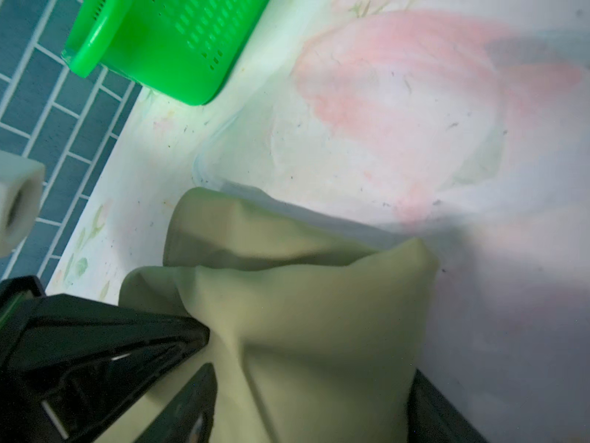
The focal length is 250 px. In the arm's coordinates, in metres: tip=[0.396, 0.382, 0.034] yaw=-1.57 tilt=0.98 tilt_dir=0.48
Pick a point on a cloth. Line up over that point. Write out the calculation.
Cloth: pixel (283, 274)
Where the gripper would land: (330, 363)
Error right in the image ≈ -0.014 m
Error up in the image ≈ 0.036 m
Image right, in the arm's axes = (cos(yaw), sin(yaw)) = (cos(-1.57), sin(-1.57)) = (0.001, -1.000)
Image up, in the arm's axes = (-sin(yaw), cos(yaw)) = (1.000, 0.001)
Move = error right × image right + error up × image up = -0.014 × (0.001, -1.000) + 0.036 × (1.000, 0.001) = (0.036, 0.014) m
New position = tip + move = (0.396, 0.382) + (0.036, 0.014) = (0.432, 0.396) m
Length of the move = √(0.036² + 0.014²) = 0.039 m
Already lined up (within 0.02 m)? 0.039 ≥ 0.02, so no
